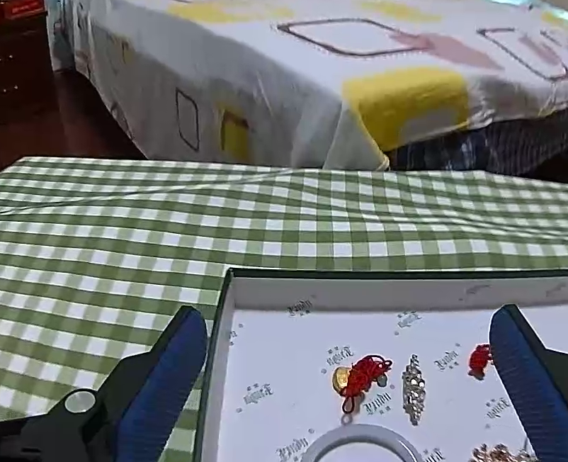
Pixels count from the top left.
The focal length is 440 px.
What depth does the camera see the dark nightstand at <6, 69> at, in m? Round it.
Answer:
1.56 m
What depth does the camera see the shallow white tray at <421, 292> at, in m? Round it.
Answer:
0.29 m
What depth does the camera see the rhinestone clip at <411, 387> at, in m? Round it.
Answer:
0.25 m
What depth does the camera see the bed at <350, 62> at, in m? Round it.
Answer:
0.54 m
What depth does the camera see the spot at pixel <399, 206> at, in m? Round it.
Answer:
0.42 m
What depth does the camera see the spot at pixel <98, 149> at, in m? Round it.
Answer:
1.49 m
